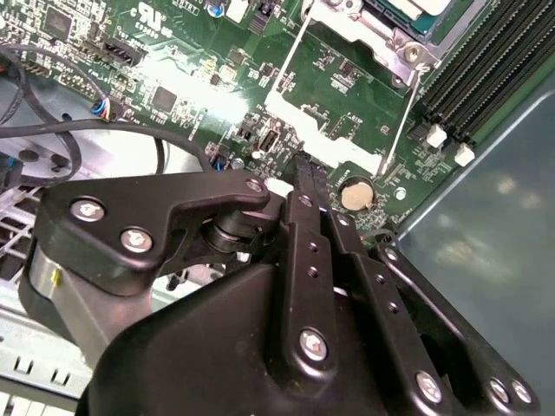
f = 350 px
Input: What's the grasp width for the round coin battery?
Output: I'd say 0.021 meters.
